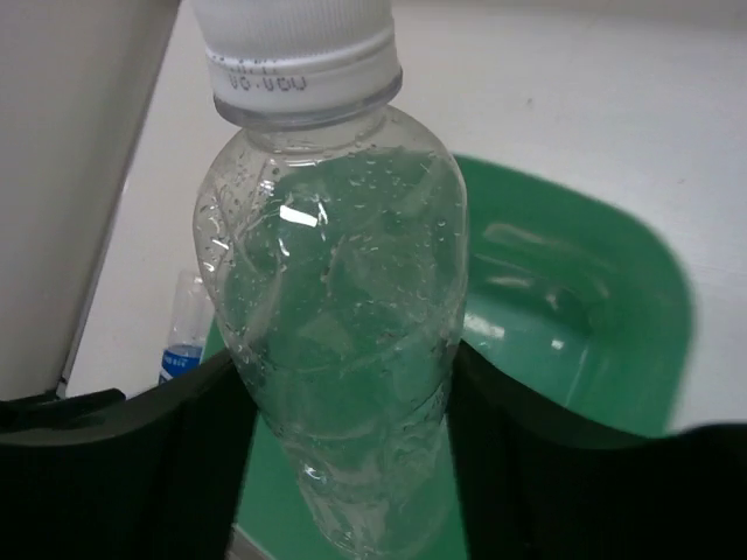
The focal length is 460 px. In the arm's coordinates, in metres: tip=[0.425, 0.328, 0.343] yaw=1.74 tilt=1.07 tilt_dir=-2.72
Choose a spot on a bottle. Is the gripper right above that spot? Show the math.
Bottle: at (333, 350)
Where the gripper would land: (354, 337)
Error right in the image ≈ 0.007 m, ignoring height (the point only appears left of the landing spot because of the viewpoint)
Error up in the image ≈ -0.004 m
Image right, in the arm's axes = (cos(yaw), sin(yaw)) = (cos(1.74), sin(1.74)) = (-0.168, 0.986)
Image up, in the arm's axes = (-sin(yaw), cos(yaw)) = (-0.986, -0.168)
Move = error right · image right + error up · image up = 0.007 · (-0.168, 0.986) + (-0.004) · (-0.986, -0.168) = (0.003, 0.008) m
Target = tip + move = (0.425, 0.328) + (0.003, 0.008) = (0.428, 0.336) m
Length of the move = √(0.003² + 0.008²) = 0.009 m
Lined up (within 0.02 m)? 0.009 < 0.02, so yes
